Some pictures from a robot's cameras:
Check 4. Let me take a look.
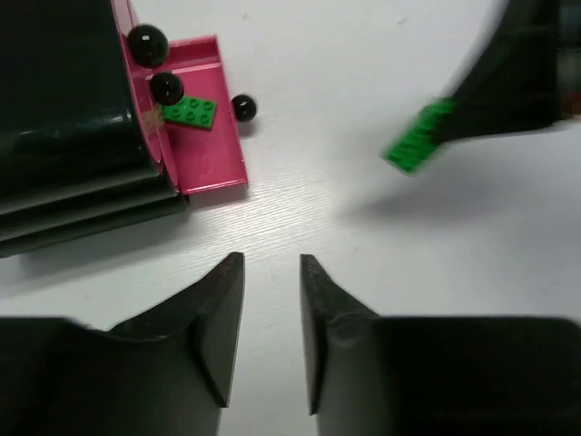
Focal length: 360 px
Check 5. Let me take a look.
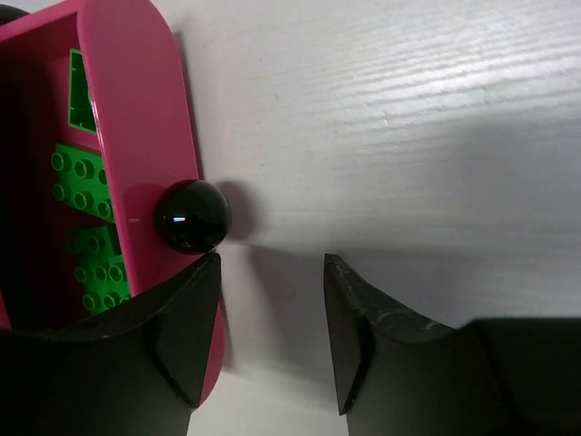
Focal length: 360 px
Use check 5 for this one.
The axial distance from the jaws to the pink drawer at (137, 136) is 2.1 centimeters.
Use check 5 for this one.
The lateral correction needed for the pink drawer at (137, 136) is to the left.
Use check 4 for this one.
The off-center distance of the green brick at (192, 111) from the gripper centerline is 9.7 centimeters left.
